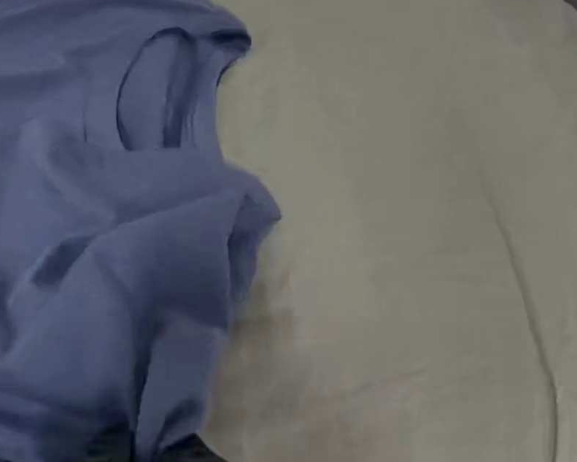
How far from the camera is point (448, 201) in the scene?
0.235 meters

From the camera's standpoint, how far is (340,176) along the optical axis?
22.5 centimetres

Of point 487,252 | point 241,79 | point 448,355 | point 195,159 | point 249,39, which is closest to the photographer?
point 448,355

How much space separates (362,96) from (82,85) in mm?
182

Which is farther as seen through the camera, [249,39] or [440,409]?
[249,39]

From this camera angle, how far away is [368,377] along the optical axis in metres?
0.166

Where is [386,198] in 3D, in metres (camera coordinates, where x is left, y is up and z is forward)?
(-0.053, 0.017, 0.224)

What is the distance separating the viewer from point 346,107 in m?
0.264

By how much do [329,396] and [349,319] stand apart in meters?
0.035

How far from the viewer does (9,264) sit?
0.151m

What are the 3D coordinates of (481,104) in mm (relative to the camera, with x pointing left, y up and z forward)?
(-161, 99, 314)

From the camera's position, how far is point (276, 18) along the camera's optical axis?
1.070 ft

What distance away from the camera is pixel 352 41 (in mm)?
325

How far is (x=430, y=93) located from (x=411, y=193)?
115 millimetres

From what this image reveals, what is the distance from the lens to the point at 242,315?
169 millimetres

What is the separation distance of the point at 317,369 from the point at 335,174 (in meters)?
0.106

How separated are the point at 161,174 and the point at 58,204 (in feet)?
0.167

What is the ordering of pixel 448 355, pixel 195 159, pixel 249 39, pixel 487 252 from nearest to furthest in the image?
1. pixel 448 355
2. pixel 195 159
3. pixel 487 252
4. pixel 249 39

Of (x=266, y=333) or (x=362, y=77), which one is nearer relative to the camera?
(x=266, y=333)

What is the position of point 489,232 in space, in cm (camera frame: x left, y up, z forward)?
(-11.8, 0.0, 23.0)

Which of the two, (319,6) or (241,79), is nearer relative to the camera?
(241,79)

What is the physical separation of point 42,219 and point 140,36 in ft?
0.526

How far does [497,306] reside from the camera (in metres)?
0.202
